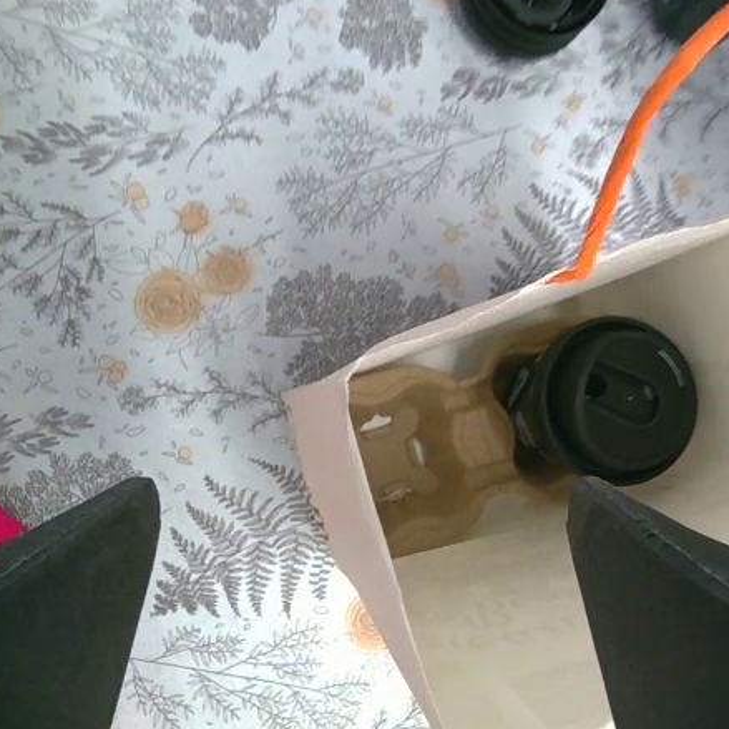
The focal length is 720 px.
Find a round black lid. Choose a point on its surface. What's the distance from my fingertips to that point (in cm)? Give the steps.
Where the fingertips would meet: pixel (366, 483), depth: about 14.9 cm
Round black lid: pixel (620, 394), depth: about 35.7 cm
Ahead = object depth - fingertip depth = 35.7 - 14.9 = 20.8 cm
Right of the fingertips: about 12.4 cm
Down from the fingertips: about -1.8 cm
Total distance = sqrt(ahead^2 + right^2 + down^2) = sqrt(20.8^2 + 12.4^2 + (-1.8)^2) = 24.3 cm
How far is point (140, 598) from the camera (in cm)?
13.4
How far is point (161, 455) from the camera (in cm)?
43.7
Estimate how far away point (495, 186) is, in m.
0.478
